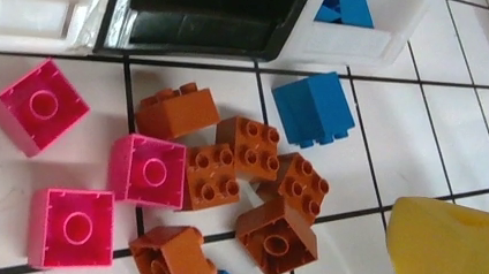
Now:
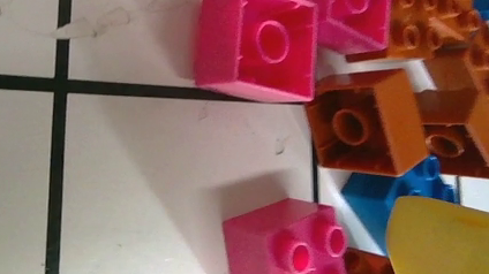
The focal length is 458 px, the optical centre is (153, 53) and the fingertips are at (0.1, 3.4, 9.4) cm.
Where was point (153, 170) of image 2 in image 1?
out of view
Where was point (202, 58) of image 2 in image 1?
[31, 244]
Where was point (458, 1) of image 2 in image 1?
[256, 151]
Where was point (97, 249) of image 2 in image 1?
out of view
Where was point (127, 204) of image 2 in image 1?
out of view
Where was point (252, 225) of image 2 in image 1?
out of view
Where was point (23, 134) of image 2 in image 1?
out of view
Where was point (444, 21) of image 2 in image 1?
[247, 168]
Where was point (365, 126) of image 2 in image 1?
out of view
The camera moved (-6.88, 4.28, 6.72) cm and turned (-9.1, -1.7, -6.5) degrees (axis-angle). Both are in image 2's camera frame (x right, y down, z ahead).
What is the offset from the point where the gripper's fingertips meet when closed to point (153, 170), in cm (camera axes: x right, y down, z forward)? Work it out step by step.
In image 1: out of view, so can't triangulate
Estimated depth ≈ 13.6 cm
Right of the camera = (x - centre x) · depth / focal length = (153 - 153) · 13.6 / 458 = 0.0 cm
Down from the camera = (y - centre y) · depth / focal length = (170 - 53) · 13.6 / 458 = 3.5 cm
From the fingertips = (right, down, depth) - fingertips = (0.0, 3.5, 13.6) - (0.1, 3.4, 9.4) = (-0.1, 0.1, 4.2) cm
Would closing now pinch that exact spot? no
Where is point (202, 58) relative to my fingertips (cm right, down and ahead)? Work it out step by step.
In image 1: (31, 244)
Lens distortion: small
Without the rotation = (31, 244) rotated by (9.1, 1.7, 6.5) degrees = (35, 149)
Parallax in x = 35 - 202 = -167 px
Pixels from centre = 35 - 153 = -118 px
Depth = (focal length · move right - pixels from centre · move ahead) / parallax = (458 · (-6.88) - (-118) · 6.72) / (-167) = (-3151.04 - (-792.96)) / (-167) = -2358.08 / (-167) = 14.1 cm
Right of the camera = (x - centre x) · depth / focal length = (202 - 153) · 14.1 / 458 = 1.5 cm
Down from the camera = (y - centre y) · depth / focal length = (58 - 53) · 14.1 / 458 = 0.2 cm
From the fingertips = (right, down, depth) - fingertips = (1.5, 0.2, 14.1) - (0.1, 3.4, 9.4) = (1.4, -3.2, 4.7) cm
Would closing now pinch that exact spot? no
